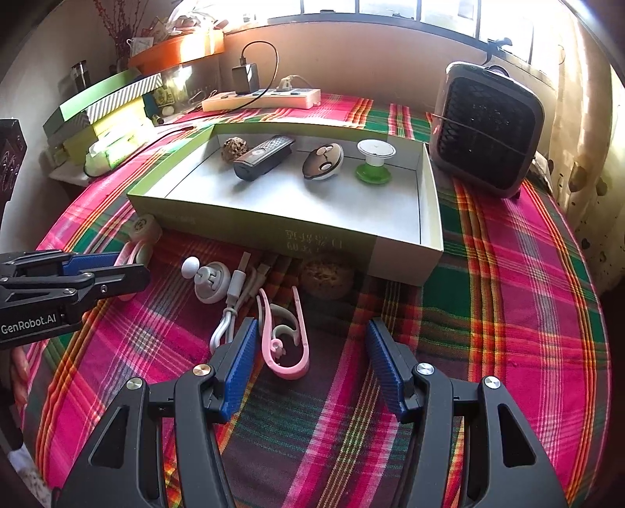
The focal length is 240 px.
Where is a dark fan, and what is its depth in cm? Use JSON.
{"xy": [488, 133], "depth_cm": 15.9}
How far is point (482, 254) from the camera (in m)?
0.155
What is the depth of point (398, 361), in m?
0.080
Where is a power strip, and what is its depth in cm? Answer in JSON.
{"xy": [262, 100], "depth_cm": 37.4}
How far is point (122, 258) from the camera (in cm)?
14.2
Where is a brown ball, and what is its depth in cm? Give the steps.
Position in the image: (326, 279)
Edges: (299, 274), (353, 281)
Apparent span = √((353 - 299)² + (281 - 274)²) = 54 px
Physical span ≈ 2.8 cm
Depth = focal length · physical span / apparent span = 240 · 2.8 / 54 = 12.4 cm
